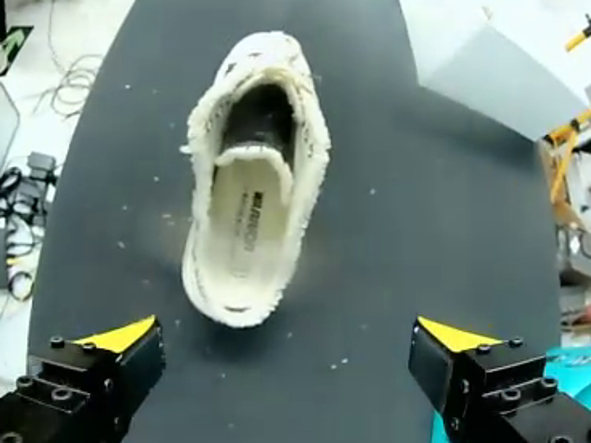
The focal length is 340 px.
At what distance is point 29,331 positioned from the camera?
0.200m

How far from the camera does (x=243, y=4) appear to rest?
0.356 meters

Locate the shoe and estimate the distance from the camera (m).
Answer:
(254, 190), 0.273 m

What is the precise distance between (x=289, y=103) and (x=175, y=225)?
5.23 inches

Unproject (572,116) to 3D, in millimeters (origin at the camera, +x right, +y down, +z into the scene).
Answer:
(466, -170, 408)

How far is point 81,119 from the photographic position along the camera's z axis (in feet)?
0.844

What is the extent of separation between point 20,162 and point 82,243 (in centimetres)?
87.3

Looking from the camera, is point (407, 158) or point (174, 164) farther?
point (407, 158)

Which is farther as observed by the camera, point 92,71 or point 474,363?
point 92,71

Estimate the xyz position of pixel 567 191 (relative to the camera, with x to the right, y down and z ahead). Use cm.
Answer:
(185.3, -17.8, 175.9)

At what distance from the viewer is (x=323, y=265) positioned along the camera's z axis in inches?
11.81

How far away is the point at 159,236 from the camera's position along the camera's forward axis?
0.846 feet

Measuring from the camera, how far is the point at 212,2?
34.2 centimetres

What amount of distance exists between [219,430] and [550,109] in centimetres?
60.4

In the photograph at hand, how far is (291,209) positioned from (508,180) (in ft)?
1.260

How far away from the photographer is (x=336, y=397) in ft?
0.885

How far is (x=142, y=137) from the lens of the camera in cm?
27.3

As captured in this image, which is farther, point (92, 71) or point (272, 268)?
point (92, 71)
